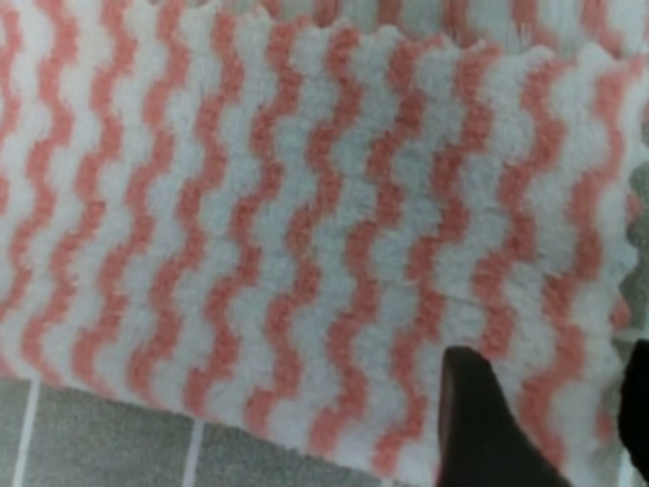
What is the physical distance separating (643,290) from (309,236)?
7.4 cm

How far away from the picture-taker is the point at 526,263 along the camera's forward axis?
0.447 ft

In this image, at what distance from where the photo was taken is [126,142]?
0.531ft

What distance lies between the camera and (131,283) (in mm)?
158

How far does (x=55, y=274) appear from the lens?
16.3cm

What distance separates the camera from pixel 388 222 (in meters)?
0.144

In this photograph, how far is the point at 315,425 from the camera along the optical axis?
0.467 feet

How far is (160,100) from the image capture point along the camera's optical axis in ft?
0.526

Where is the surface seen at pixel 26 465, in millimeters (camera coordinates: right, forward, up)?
(-76, 164, -54)

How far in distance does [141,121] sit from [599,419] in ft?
0.424

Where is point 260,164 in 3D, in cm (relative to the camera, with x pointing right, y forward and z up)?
(-1.3, 15.2, 2.4)

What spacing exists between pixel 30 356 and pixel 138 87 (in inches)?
2.97

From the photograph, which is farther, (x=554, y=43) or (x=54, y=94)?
(x=54, y=94)

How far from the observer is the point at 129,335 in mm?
156

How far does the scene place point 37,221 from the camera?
0.166 metres

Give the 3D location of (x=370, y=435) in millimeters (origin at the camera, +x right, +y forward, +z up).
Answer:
(13, 140, -39)

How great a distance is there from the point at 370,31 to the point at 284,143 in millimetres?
33

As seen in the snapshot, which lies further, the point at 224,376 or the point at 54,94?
the point at 54,94

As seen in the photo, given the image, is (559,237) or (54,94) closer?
(559,237)

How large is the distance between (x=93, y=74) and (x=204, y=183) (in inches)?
1.74

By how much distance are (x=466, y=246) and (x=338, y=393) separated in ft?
0.147
